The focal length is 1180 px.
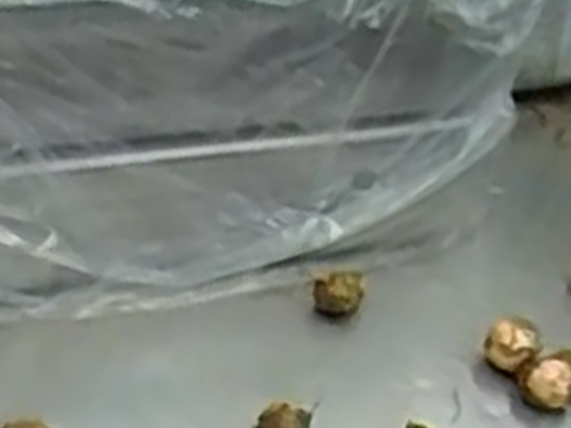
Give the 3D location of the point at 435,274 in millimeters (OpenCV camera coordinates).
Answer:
(117, 48, 956)

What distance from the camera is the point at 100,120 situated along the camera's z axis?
30.51 inches

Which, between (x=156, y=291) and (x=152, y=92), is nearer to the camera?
(x=152, y=92)

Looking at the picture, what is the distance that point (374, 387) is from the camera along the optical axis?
85.3 centimetres

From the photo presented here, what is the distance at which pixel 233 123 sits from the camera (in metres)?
0.819

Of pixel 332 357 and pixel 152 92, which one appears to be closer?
pixel 152 92

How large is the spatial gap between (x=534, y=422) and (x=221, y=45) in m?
0.337

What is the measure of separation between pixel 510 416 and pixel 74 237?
325 mm

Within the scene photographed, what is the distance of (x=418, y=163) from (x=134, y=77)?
9.74 inches

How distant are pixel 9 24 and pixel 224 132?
18.0 centimetres

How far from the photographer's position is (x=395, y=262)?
96.0 cm

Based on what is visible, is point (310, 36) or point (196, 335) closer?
point (310, 36)

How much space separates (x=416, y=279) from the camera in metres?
0.950

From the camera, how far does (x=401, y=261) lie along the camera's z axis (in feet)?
3.152

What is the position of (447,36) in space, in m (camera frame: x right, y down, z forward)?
(0.110, -0.123, 0.834)

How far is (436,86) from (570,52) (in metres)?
0.296

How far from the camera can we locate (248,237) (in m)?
0.868

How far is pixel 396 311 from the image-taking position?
91.8 cm

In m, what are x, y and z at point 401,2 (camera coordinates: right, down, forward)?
(0.075, -0.140, 0.793)

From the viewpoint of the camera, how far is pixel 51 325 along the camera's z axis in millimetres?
849

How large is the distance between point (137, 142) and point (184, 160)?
1.54 inches
